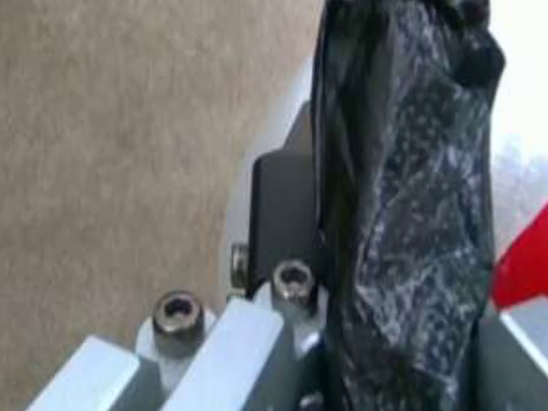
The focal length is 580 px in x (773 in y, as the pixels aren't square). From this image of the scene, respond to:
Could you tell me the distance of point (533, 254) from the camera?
162 millimetres

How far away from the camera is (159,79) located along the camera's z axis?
0.545 meters

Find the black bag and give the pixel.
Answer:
[410, 190]

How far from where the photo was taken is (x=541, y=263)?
0.160 m

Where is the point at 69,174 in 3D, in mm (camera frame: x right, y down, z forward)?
(-170, -20, 486)

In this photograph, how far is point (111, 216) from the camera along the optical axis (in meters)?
0.490

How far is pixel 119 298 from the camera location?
47.3 cm

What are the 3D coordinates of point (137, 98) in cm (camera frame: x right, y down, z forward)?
(-12.4, -7.4, 53.0)

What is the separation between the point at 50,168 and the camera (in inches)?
18.97

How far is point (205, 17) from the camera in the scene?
23.02 inches

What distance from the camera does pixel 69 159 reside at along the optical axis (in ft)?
1.609
